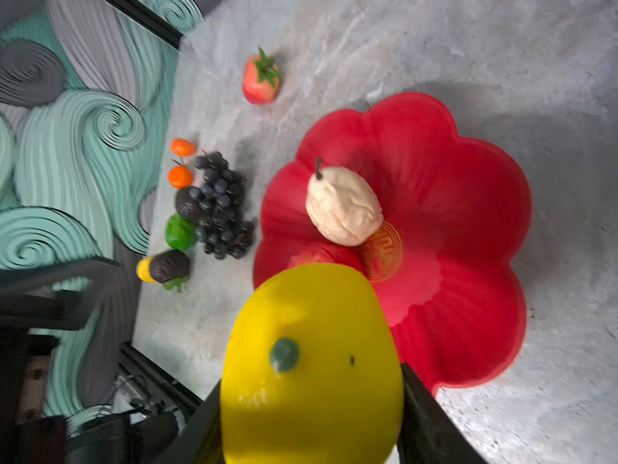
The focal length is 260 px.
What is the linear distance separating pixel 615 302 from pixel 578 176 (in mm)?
81

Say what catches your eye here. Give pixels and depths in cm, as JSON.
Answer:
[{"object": "strawberry", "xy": [261, 84], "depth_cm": 37.8}, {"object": "green lime", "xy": [179, 232], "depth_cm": 45.8}, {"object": "fruit bowl", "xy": [459, 193], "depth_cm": 20.8}]

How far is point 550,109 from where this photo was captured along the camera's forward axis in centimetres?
19.6

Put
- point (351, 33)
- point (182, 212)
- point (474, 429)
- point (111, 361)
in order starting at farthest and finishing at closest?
point (111, 361) → point (182, 212) → point (351, 33) → point (474, 429)

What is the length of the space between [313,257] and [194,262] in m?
0.325

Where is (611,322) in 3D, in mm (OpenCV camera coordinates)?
(193, 54, 161)

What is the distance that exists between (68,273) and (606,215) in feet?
1.118

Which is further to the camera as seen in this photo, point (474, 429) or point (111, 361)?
point (111, 361)

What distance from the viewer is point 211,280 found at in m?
0.440

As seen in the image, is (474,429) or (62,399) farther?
(62,399)

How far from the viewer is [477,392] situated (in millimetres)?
198

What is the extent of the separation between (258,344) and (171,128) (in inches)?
27.35

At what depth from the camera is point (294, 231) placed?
0.306 m

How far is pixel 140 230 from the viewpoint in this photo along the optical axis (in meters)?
0.667

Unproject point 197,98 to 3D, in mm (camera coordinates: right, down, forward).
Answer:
(-245, -274, 575)

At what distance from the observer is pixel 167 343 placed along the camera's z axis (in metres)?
0.496

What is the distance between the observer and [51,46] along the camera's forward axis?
0.529m

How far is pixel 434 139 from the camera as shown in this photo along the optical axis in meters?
0.212
